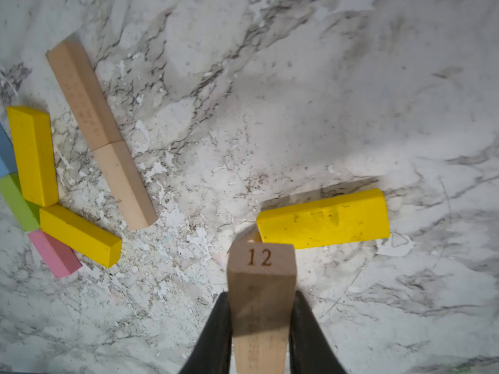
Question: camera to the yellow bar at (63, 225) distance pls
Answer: 22.1 centimeters

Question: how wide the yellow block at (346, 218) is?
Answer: 3.2 centimeters

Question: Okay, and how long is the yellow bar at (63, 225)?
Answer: 9.3 centimeters

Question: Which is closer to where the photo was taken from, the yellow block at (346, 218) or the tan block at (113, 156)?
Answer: the yellow block

